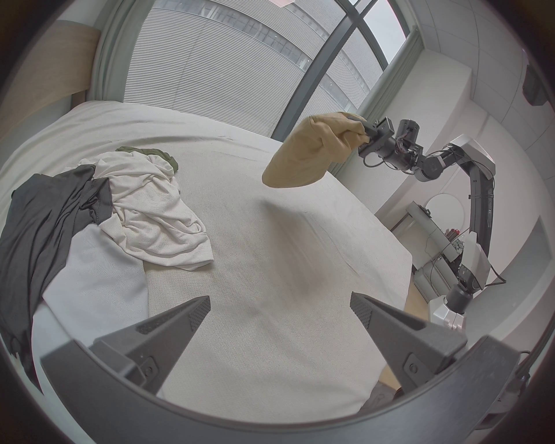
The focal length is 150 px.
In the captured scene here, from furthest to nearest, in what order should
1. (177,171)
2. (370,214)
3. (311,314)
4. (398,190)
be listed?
(398,190)
(370,214)
(177,171)
(311,314)

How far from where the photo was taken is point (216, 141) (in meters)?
0.551

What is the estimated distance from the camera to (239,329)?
16.5cm

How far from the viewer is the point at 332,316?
24.1cm

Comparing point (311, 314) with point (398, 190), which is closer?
point (311, 314)

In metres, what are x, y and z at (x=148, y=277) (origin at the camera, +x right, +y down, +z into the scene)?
(-0.165, 0.072, 0.149)

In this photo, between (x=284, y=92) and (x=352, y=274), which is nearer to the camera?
(x=352, y=274)

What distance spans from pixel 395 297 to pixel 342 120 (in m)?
0.539

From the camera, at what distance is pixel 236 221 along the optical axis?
304 mm

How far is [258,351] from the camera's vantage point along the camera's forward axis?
15.2 centimetres

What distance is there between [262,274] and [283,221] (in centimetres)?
17.0

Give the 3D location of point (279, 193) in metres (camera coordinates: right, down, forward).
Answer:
(0.007, -0.093, 0.479)

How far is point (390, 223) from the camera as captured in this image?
199.4 centimetres

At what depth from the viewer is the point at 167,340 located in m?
0.045

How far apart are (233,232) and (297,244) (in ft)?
0.491

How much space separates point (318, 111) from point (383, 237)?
4.280 feet

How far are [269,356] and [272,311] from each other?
0.065 meters

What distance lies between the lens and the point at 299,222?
0.413 m

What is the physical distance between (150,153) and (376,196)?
6.877 ft

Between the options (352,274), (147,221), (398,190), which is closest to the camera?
(147,221)

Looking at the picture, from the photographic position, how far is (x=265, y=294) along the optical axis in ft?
0.719

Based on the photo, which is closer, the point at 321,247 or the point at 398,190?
the point at 321,247

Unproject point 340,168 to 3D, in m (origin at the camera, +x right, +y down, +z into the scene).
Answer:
(0.848, -0.713, 1.845)
